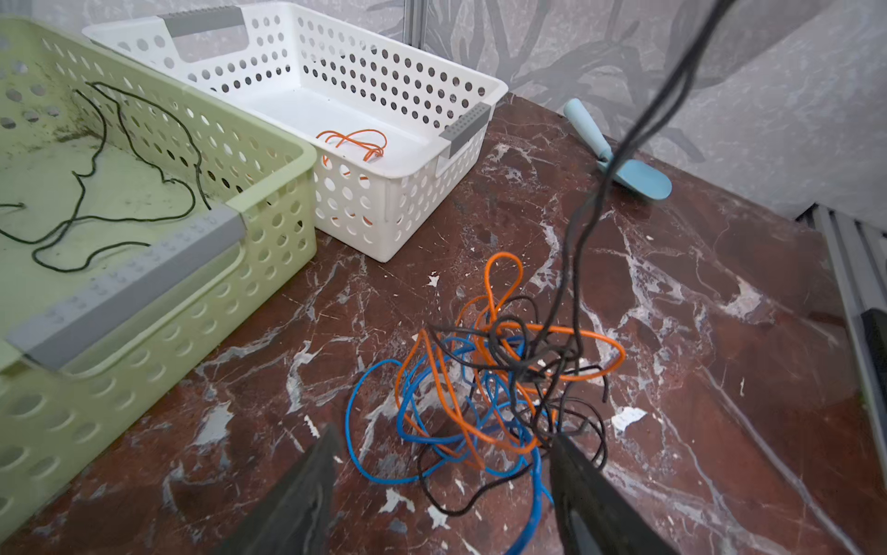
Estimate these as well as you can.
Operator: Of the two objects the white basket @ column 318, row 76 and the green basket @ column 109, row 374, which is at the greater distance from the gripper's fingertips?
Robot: the white basket
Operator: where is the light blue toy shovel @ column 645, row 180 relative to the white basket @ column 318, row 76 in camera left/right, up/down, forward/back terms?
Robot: right by 40.7 cm, down by 13.1 cm, back by 1.9 cm
